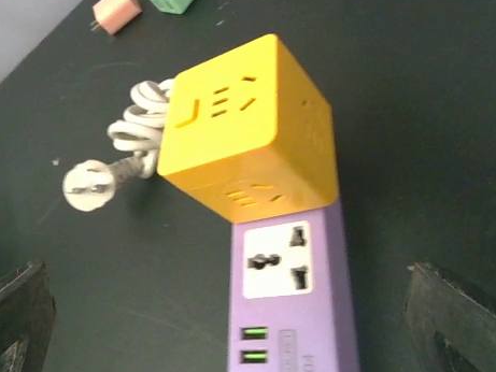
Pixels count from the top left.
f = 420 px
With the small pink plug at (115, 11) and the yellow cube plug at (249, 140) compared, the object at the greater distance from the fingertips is the small pink plug.
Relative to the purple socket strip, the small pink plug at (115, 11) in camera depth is farther.
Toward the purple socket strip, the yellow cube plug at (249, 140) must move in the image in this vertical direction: down.
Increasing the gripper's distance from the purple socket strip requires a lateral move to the left.
